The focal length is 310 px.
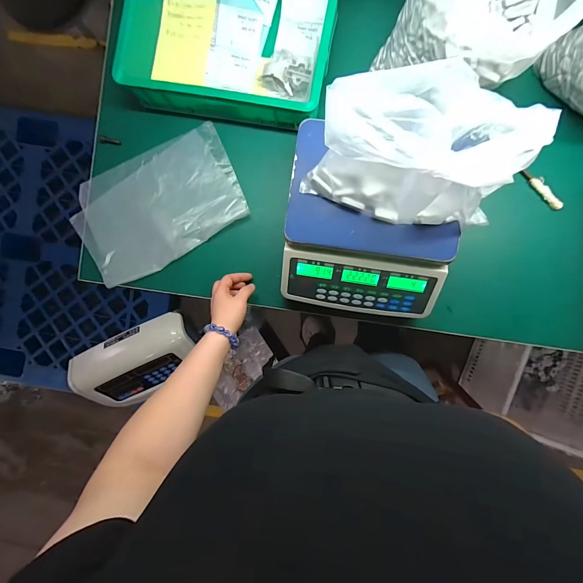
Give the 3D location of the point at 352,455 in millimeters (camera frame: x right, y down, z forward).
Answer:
(66, 179, 333)

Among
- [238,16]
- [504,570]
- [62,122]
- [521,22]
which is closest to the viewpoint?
[504,570]

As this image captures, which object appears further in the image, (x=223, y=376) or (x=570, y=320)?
(x=223, y=376)

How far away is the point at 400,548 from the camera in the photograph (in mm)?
298

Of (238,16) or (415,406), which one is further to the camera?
(238,16)

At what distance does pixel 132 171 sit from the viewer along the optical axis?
58.2cm

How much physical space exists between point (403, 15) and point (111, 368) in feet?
2.620

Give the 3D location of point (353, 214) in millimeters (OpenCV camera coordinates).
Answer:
(89, -112, 444)

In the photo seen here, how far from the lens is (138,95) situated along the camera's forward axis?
0.555m

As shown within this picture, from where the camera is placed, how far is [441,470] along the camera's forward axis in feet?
1.042

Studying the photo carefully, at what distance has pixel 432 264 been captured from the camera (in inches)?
18.03

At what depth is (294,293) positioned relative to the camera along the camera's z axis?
521mm

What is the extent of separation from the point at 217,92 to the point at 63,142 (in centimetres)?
110.5

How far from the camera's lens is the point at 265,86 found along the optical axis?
0.549 meters

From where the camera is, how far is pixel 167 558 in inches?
7.76

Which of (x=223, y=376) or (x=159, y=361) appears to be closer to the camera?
(x=159, y=361)

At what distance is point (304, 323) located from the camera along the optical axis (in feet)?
4.202

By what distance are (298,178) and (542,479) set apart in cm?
43.5

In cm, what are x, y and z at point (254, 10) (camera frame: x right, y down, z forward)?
(-6.6, -50.1, 54.5)

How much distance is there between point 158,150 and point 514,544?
0.740 m

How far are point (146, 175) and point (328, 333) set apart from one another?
92.6cm

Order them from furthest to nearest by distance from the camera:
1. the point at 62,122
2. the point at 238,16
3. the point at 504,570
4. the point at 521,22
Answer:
the point at 62,122 → the point at 238,16 → the point at 521,22 → the point at 504,570

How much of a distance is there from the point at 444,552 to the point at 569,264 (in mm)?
525
